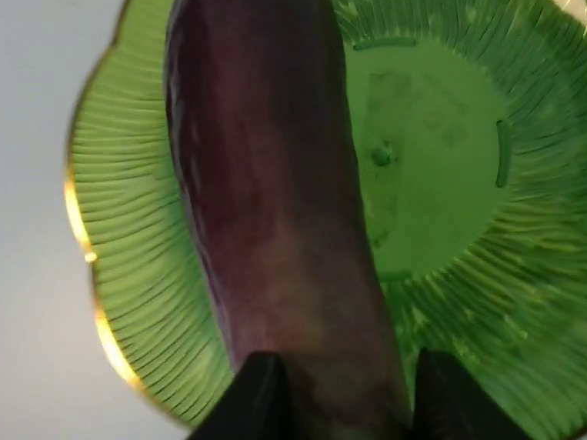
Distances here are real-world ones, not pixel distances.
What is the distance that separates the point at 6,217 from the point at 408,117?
17.8 centimetres

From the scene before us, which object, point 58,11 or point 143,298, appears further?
point 58,11

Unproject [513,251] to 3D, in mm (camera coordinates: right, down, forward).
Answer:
(86, 12, 270)

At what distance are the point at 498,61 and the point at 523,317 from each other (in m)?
0.100

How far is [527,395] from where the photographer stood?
0.852ft

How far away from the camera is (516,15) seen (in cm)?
26.9

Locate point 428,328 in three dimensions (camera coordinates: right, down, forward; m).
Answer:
(0.054, 0.043, 0.276)

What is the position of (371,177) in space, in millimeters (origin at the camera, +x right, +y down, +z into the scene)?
(32, -17, 283)

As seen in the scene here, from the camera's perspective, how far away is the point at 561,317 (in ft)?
0.865

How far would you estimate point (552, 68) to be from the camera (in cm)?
26.7

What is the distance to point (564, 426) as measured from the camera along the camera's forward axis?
248mm

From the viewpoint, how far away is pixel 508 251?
0.888 ft

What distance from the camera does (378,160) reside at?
283 millimetres

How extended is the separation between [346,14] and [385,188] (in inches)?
2.94

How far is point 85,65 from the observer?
12.38 inches

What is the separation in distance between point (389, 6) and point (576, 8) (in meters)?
0.072

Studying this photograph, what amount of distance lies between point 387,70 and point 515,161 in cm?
6.3

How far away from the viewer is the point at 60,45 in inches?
12.59

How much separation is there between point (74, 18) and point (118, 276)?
14.7 centimetres
